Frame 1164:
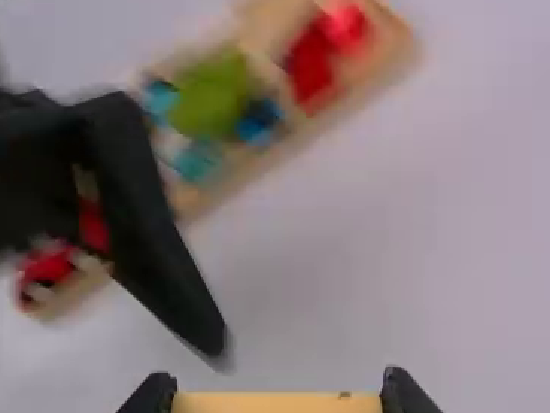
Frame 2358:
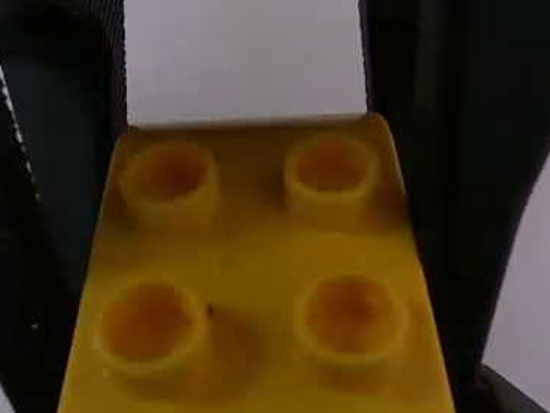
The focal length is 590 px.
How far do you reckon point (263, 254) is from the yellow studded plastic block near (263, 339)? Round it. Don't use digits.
one centimetre
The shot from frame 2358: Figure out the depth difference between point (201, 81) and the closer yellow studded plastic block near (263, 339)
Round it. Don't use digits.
eleven centimetres
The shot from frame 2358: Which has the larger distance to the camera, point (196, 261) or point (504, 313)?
point (504, 313)
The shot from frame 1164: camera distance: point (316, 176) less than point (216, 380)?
no
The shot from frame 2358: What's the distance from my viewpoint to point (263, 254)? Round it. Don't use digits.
six centimetres
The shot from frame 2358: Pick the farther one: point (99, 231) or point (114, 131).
point (114, 131)
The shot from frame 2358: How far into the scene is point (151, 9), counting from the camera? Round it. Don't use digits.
nineteen centimetres
